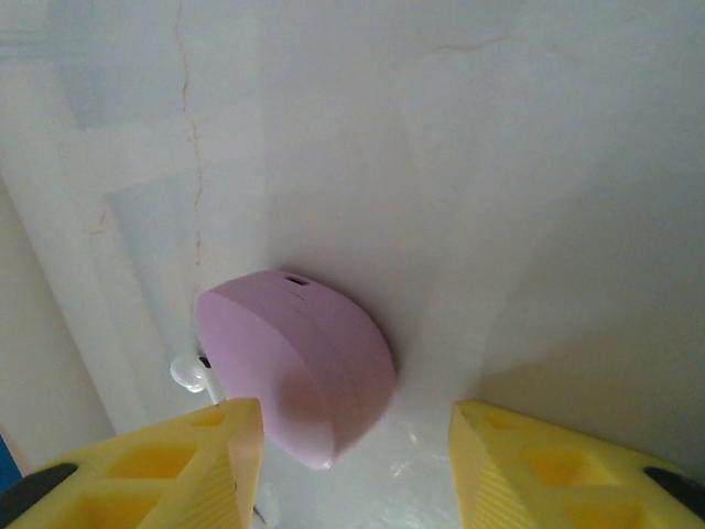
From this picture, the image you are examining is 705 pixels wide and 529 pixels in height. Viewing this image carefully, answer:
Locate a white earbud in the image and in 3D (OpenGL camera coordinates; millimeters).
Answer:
(190, 373), at (-76, -51, -204)

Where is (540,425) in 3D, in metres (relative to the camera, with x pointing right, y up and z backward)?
(0.034, -0.029, -0.076)

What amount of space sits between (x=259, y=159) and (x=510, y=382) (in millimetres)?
82

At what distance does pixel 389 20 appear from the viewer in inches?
2.87

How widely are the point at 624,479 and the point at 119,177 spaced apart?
0.224m

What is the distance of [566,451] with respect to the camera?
0.069m

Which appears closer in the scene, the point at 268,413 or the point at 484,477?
the point at 484,477

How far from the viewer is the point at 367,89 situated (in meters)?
0.081

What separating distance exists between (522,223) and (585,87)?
21 millimetres

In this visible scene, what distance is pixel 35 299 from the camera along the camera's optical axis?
0.658m

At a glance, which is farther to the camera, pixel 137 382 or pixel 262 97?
pixel 137 382

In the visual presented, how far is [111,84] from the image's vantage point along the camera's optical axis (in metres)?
0.174

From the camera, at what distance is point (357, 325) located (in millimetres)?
95

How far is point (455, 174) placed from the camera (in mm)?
74

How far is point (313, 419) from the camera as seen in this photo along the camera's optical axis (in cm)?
9.0

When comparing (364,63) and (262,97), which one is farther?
(262,97)

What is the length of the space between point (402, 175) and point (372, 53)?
0.074ft

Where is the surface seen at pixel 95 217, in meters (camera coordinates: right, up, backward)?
(-0.165, 0.030, -0.277)
